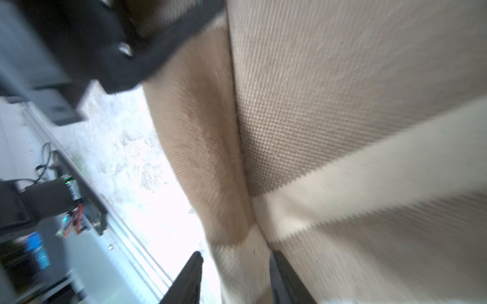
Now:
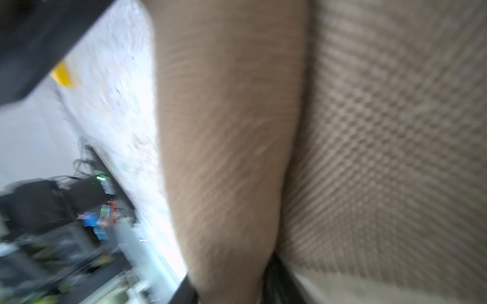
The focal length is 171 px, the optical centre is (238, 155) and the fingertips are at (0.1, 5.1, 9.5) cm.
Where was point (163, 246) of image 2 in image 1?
[135, 250]
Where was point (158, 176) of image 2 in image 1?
[145, 169]
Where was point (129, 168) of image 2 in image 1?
[110, 168]
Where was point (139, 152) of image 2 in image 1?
[127, 149]
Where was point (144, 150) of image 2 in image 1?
[134, 145]
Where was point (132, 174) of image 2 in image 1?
[112, 173]
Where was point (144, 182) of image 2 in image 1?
[127, 179]
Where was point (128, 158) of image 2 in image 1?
[110, 157]
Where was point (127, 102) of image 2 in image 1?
[123, 103]
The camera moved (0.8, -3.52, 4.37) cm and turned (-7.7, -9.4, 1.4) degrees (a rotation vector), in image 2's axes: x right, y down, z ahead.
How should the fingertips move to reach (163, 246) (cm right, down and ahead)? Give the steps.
Match in image 1: (135, 250)
Lens distortion: small
Corrected for the turn = (135, 250) rotated by (7.7, 9.4, -1.4) degrees = (177, 218)
Parallax in y = 218 - 246 = -28 px
Pixels from centre = 218 - 155 = 63 px
Depth = (focal length * move down - pixels from centre * move ahead) / parallax = (171 * (-3.52) - 63 * 4.37) / (-28) = (-601.92 - 275.31) / (-28) = -877.23 / (-28) = 31.3 cm
Right of the camera ~ -13.8 cm
Down from the camera ~ 15.5 cm
From the fingertips = (right, down, depth) - fingertips = (-13.8, 15.5, 31.3) - (0.1, 5.1, 9.5) = (-13.9, 10.4, 21.8) cm
Between the fingers? no
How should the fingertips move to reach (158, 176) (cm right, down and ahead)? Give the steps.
Match in image 1: (145, 169)
Lens distortion: small
Corrected for the turn = (145, 169) rotated by (7.7, 9.4, -1.4) degrees = (179, 148)
Parallax in y = 148 - 176 = -28 px
Pixels from centre = 148 - 155 = -7 px
Depth = (focal length * move down - pixels from centre * move ahead) / parallax = (171 * (-3.52) - (-7) * 4.37) / (-28) = (-601.92 - (-30.59)) / (-28) = -571.33 / (-28) = 20.4 cm
Right of the camera ~ -9.6 cm
Down from the camera ~ 2.3 cm
From the fingertips = (right, down, depth) - fingertips = (-9.6, 2.3, 20.4) - (0.1, 5.1, 9.5) = (-9.7, -2.8, 10.9) cm
Between the fingers? no
